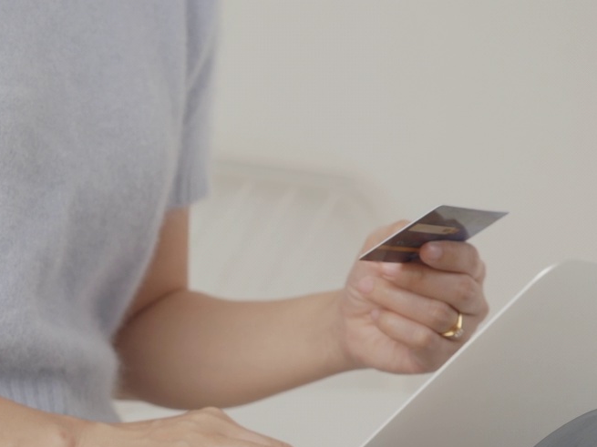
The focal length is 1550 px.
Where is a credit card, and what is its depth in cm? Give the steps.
Pixel: (432, 232)
Endpoints: (359, 258), (508, 212)
Size in the image = √((508 − 359)² + (258 − 212)²) = 156 px
Actual size ≈ 8.3 cm
Depth = focal length × actual size ÷ size in the image = 1550 × 8.3 ÷ 156 = 82.5 cm
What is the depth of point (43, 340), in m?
0.922
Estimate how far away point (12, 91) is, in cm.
88.5
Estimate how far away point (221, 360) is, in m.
1.135
